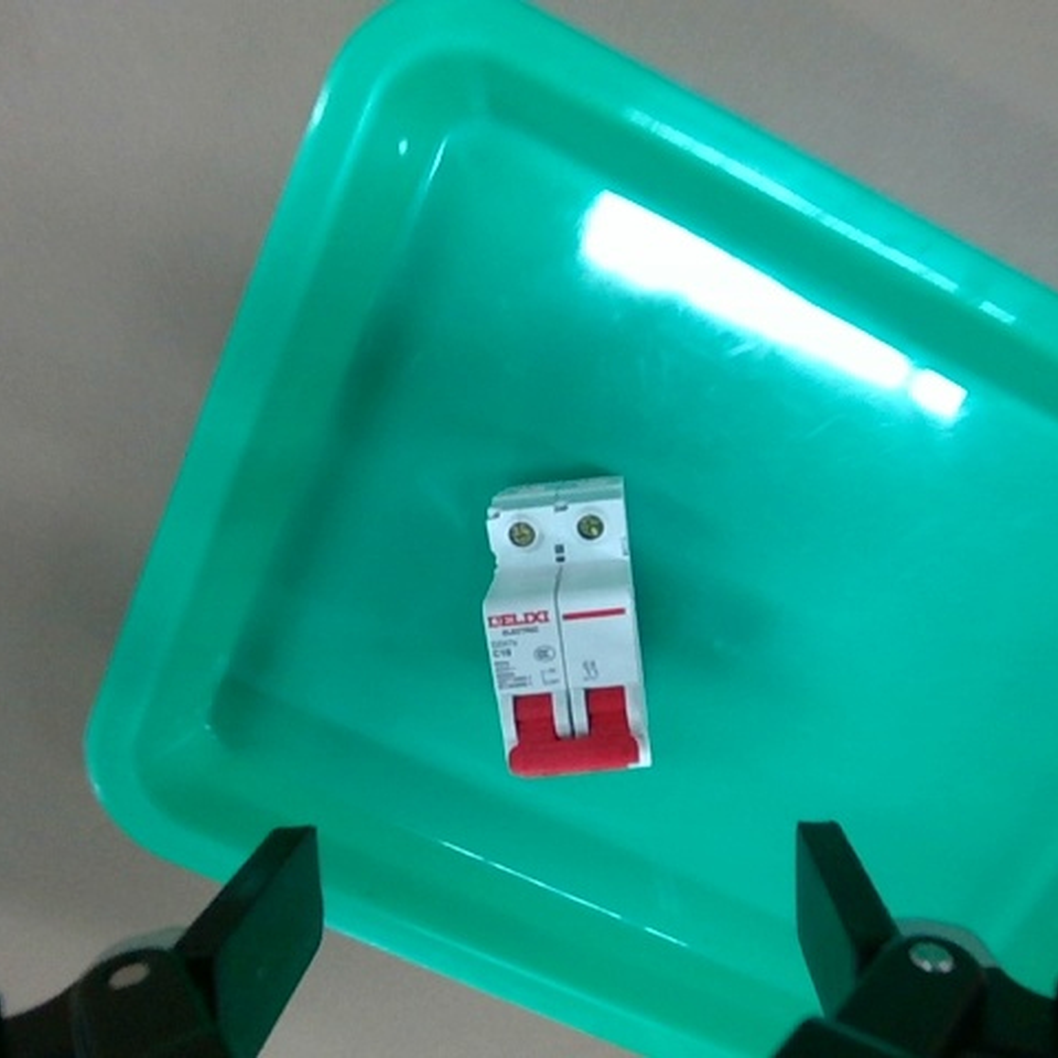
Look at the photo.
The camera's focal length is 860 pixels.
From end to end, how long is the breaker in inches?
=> 3.0 in
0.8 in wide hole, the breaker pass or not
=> nope
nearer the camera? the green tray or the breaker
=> the breaker
